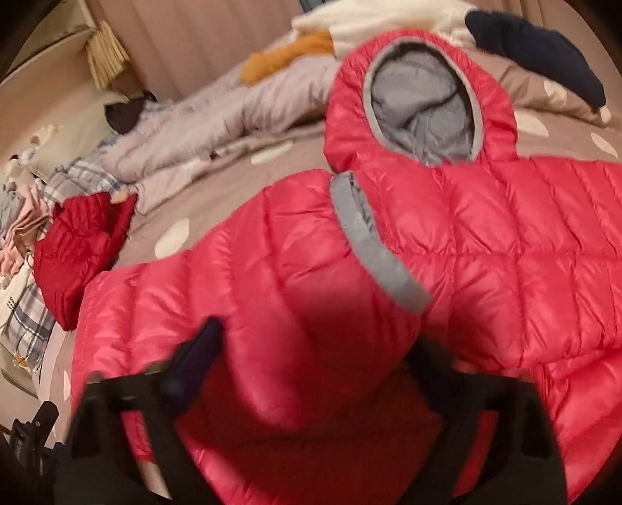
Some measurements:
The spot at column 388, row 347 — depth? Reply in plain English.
Somewhere near 0.084 metres.
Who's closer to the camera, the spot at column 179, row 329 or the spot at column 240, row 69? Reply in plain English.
The spot at column 179, row 329 is closer.
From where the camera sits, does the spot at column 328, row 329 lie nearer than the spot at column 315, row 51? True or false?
True
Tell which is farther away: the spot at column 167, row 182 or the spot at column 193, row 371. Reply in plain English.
It would be the spot at column 167, row 182.
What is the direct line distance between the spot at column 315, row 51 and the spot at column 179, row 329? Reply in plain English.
roughly 0.537 metres
